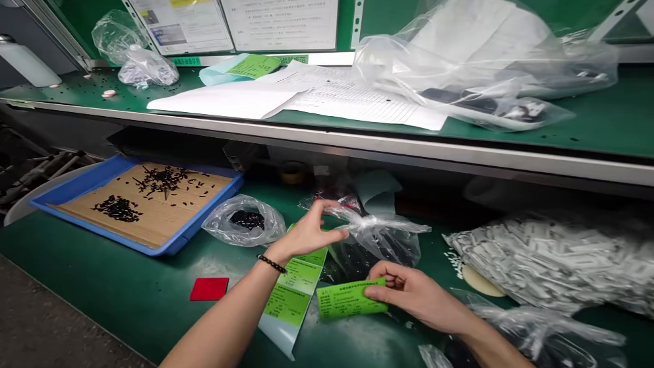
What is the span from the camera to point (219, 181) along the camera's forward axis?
0.67 m

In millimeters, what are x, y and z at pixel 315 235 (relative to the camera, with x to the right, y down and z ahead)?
(-19, 106, 335)

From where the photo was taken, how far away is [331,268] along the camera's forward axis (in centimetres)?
45.2

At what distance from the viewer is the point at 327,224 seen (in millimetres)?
459

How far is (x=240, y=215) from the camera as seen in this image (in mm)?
554

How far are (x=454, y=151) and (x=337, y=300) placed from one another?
283mm

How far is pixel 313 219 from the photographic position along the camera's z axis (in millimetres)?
353

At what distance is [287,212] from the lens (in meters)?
0.57

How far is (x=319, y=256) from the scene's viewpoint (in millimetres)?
478

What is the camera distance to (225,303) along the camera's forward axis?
0.27 m

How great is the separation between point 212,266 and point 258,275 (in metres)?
0.25

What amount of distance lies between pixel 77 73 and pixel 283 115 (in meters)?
0.82

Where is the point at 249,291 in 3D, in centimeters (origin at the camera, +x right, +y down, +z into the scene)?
(-10.8, 19.7, 28.2)

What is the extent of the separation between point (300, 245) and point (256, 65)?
42.7cm

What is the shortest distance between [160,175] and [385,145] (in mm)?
806

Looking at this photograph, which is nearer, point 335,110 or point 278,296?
point 335,110

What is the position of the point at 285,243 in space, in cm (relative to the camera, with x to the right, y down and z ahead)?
(-6.6, 12.4, 32.7)

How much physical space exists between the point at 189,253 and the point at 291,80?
55.6cm

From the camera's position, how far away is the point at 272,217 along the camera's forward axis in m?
0.48
